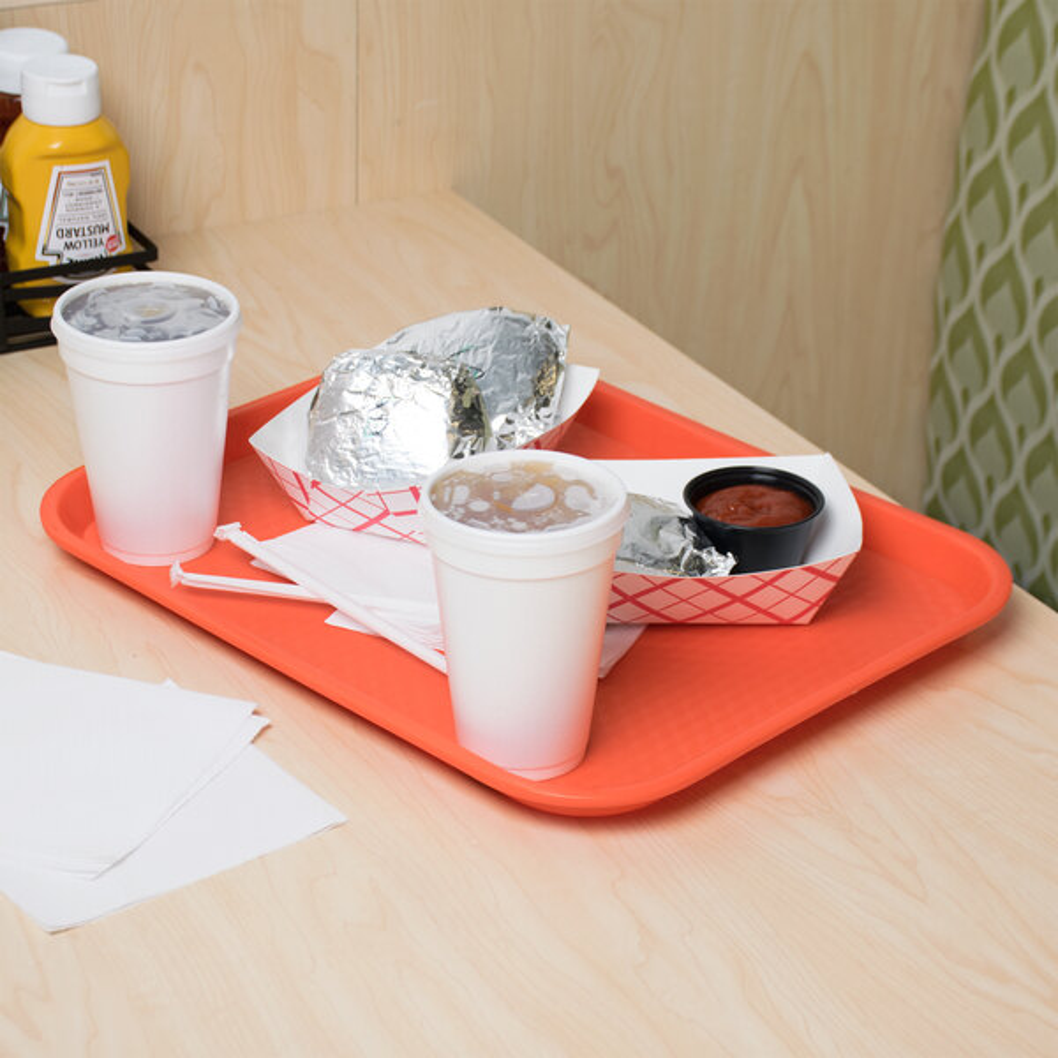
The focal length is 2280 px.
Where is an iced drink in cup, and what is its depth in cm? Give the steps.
Position in the image: (522, 598)
Opposite edges: (522, 450), (526, 774)
Size in pixels = sqrt((526 - 522)^2 + (774 - 450)^2) = 324 px
Physical size: about 13.7 cm
Depth = focal length * physical size / size in pixels = 2280 * 13.7 / 324 = 96.4 cm
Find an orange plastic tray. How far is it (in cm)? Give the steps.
Position in the image: (655, 683)
Opposite edges: (48, 528), (986, 619)
Size in pixels = sqrt((986 - 48)^2 + (619 - 528)^2) = 942 px
Physical size: about 44.9 cm
Depth = focal length * physical size / size in pixels = 2280 * 44.9 / 942 = 108.7 cm
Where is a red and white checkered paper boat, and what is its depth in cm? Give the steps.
Position in the image: (371, 501)
Opposite edges: (283, 487), (589, 395)
Size in pixels = sqrt((589 - 283)^2 + (487 - 395)^2) = 320 px
Physical size: about 16.2 cm
Depth = focal length * physical size / size in pixels = 2280 * 16.2 / 320 = 115.4 cm
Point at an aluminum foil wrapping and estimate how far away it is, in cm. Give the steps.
Position in the image: (501, 364)
Opposite edges: (427, 320), (558, 404)
Size in pixels = sqrt((558 - 427)^2 + (404 - 320)^2) = 156 px
Physical size: about 8.4 cm
Depth = focal length * physical size / size in pixels = 2280 * 8.4 / 156 = 122.8 cm
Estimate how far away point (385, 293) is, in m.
1.439
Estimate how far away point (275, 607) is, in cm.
110.5
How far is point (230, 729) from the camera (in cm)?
102.6
